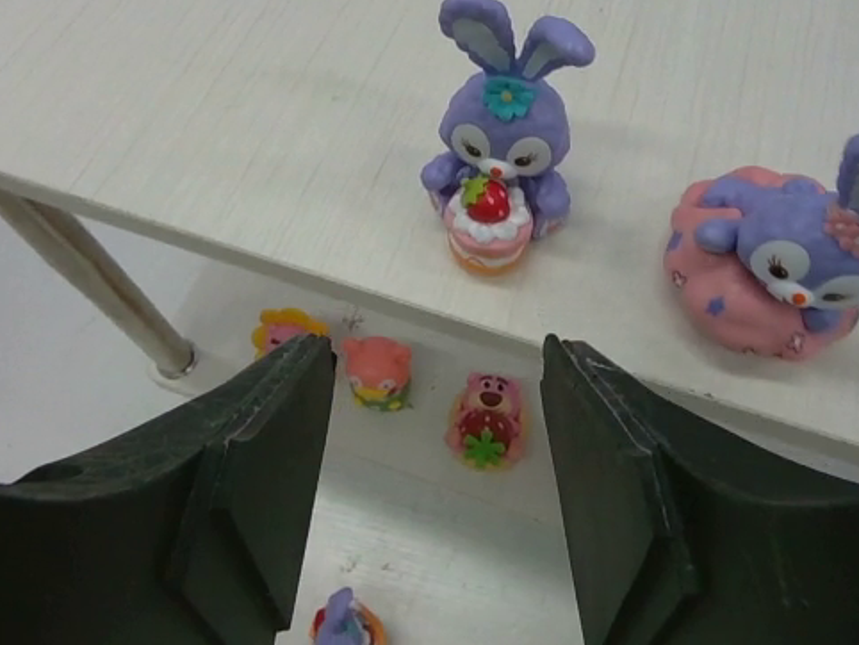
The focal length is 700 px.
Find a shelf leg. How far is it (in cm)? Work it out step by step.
Position in the image: (54, 232)
Edges: (73, 286), (106, 253)
Apparent size = sqrt((106 - 73)^2 + (286 - 253)^2) = 47 px
True size ≈ 2.4 cm
Depth = focal length * true size / apparent size = 700 * 2.4 / 47 = 35.7 cm
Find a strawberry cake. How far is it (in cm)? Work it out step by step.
Position in the image: (489, 227)
Edges: (446, 225), (531, 225)
Apparent size = 531 - 446 = 85 px
True size ≈ 2.5 cm
Depth = focal length * true size / apparent size = 700 * 2.5 / 85 = 20.6 cm
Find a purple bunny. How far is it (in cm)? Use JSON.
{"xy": [505, 132], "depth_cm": 18.9}
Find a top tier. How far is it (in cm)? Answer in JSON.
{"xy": [212, 66], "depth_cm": 27.2}
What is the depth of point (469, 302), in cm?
21.8
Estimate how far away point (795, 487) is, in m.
0.041
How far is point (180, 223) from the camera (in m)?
0.236
